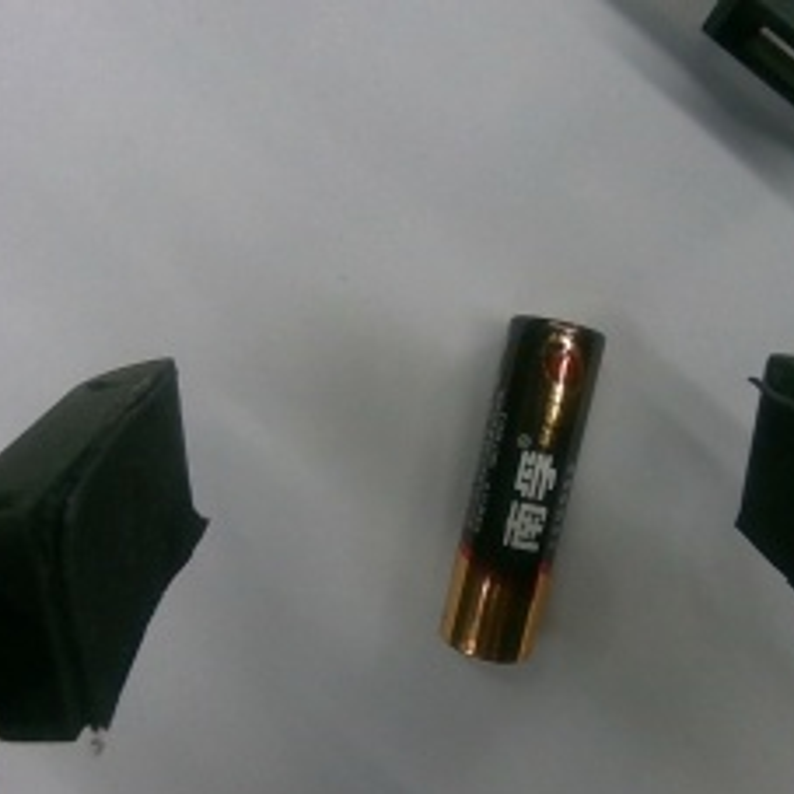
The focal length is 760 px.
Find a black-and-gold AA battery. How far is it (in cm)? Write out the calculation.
Location: (554, 348)
Edges: (482, 659), (559, 322)
Apparent size = √((559 − 482)² + (659 − 322)²) = 346 px
True size ≈ 4.9 cm
Distance = focal length × true size ÷ apparent size = 760 × 4.9 ÷ 346 = 10.8 cm
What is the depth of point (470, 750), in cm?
12.1
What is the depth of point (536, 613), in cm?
10.9
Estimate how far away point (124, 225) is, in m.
0.12
